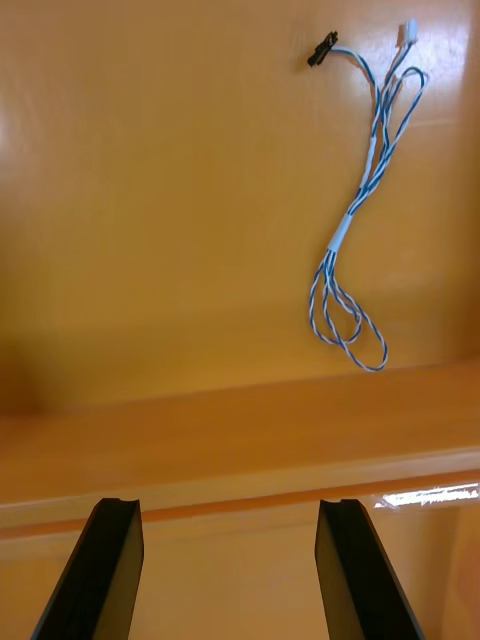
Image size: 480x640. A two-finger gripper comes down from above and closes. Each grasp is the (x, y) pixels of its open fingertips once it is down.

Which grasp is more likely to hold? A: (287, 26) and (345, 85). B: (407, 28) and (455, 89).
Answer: A

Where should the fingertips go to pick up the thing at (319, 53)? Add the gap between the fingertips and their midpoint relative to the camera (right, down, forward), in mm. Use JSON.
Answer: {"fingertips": [[296, 29], [340, 79]], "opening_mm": 28, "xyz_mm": [38, -115, 170]}

